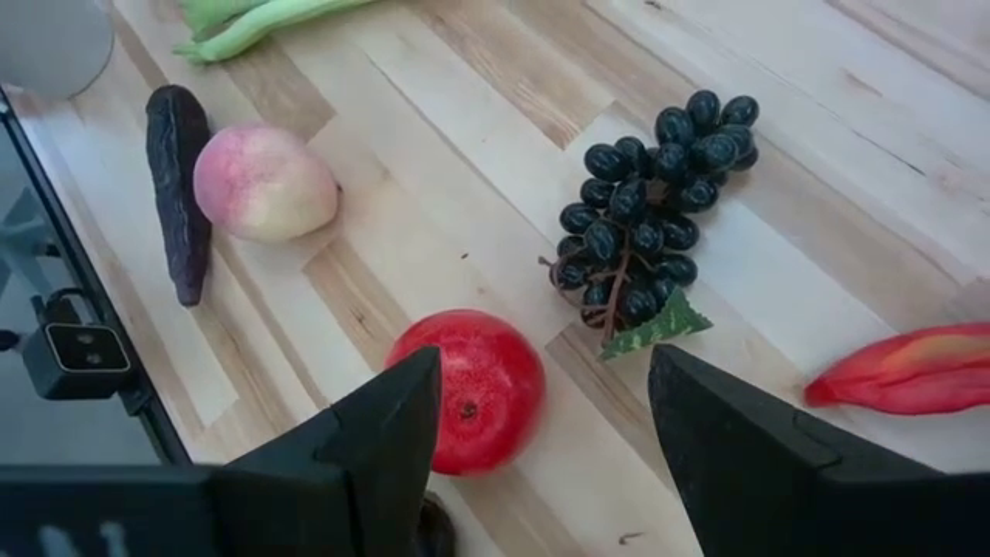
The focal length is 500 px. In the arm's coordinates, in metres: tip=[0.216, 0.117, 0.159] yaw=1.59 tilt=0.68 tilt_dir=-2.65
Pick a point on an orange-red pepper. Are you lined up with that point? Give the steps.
Orange-red pepper: at (916, 373)
Spot straight below the gripper: (634, 385)
Gap right in the image ≈ 0.118 m
Gap up in the image ≈ 0.003 m
Image right, in the arm's axes = (cos(yaw), sin(yaw)) = (cos(1.59), sin(1.59)) = (-0.019, 1.000)
Image up, in the arm's axes = (-sin(yaw), cos(yaw)) = (-1.000, -0.019)
Move = gap right × image right + gap up × image up = 0.118 × (-0.019, 1.000) + 0.003 × (-1.000, -0.019) = (-0.005, 0.118) m
Goal = tip + move = (0.216, 0.117) + (-0.005, 0.118) = (0.211, 0.235) m
Length of the move = √((-0.005)² + 0.118²) = 0.118 m
Lined up (within 0.02 m)? 0.118 ≥ 0.02, so no
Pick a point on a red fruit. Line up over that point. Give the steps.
Red fruit: at (489, 361)
Spot straight below the gripper: (634, 385)
Gap right in the image ≈ -0.056 m
Gap up in the image ≈ 0.009 m
Image right, in the arm's axes = (cos(yaw), sin(yaw)) = (cos(1.59), sin(1.59)) = (-0.019, 1.000)
Image up, in the arm's axes = (-sin(yaw), cos(yaw)) = (-1.000, -0.019)
Move = gap right × image right + gap up × image up = -0.056 × (-0.019, 1.000) + 0.009 × (-1.000, -0.019) = (-0.008, -0.056) m
Goal = tip + move = (0.216, 0.117) + (-0.008, -0.056) = (0.208, 0.061) m
Length of the move = √((-0.008)² + (-0.056)²) = 0.057 m
Lined up before moving (within 0.02 m)? 0.057 ≥ 0.02, so no
